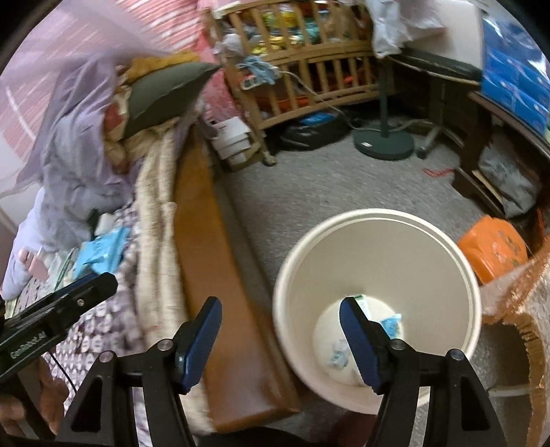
(1) depth from camera for the white bin at (x=375, y=263)
(Unit: millimetres)
Solution: 362 millimetres from the camera.
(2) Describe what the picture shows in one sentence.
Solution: A cluttered room is seen from above, with a bed covered in patterned fabric on the left, a large round white tub on the grey floor, and black gripper fingers at the bottom.
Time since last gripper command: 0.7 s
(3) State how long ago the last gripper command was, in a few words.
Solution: 0.7 s ago
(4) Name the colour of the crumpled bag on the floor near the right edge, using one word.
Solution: Orange
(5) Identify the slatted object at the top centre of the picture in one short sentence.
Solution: It is a wooden crib-like frame with slatted sides.
